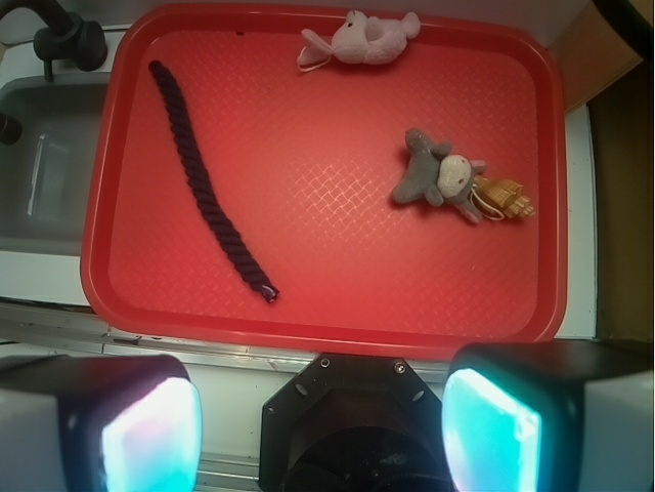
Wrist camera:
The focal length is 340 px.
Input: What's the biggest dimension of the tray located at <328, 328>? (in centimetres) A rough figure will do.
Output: 42
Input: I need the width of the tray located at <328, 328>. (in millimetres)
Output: 257
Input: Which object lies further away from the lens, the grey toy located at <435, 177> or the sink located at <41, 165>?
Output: sink
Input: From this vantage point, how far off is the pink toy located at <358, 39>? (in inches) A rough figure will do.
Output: 11
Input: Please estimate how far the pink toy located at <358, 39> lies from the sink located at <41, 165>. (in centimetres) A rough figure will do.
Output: 33
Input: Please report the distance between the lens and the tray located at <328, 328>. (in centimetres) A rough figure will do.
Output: 29
